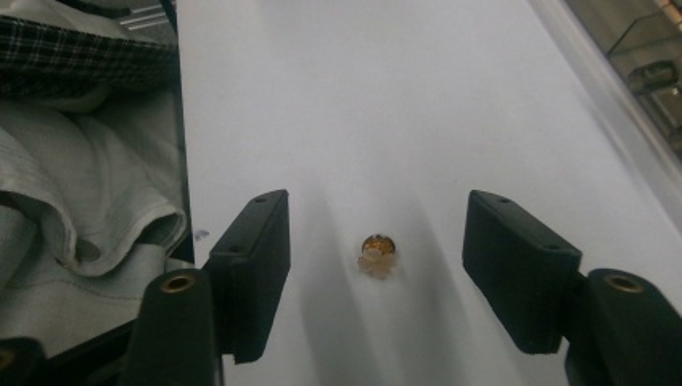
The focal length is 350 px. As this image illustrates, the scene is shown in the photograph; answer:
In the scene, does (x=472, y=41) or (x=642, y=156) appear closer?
(x=642, y=156)

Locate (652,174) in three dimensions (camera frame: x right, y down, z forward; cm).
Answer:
(11.5, -0.7, 12.9)

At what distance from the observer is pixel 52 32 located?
133 mm

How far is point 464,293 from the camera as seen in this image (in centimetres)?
11.7

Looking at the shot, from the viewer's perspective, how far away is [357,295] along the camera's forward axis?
11.8 centimetres

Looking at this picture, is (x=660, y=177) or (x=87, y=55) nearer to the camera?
(x=660, y=177)

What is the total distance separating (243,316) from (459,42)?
5.77 inches

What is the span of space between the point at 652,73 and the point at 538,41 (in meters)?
0.047

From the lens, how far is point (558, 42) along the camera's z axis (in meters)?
0.153

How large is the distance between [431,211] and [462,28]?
9.1 cm

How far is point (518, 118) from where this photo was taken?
0.140 metres

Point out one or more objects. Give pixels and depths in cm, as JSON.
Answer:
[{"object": "checked sleeve", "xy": [73, 49], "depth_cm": 14.6}, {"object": "bead", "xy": [378, 254], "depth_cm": 11.4}]

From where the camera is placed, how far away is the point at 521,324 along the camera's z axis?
71 mm

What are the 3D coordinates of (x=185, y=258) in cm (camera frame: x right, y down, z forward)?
(-8.0, 3.4, 18.0)

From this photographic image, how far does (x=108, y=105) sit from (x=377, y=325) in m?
0.245

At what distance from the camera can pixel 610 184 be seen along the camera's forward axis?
0.128m

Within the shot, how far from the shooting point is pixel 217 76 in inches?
6.15

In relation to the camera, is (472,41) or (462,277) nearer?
(462,277)
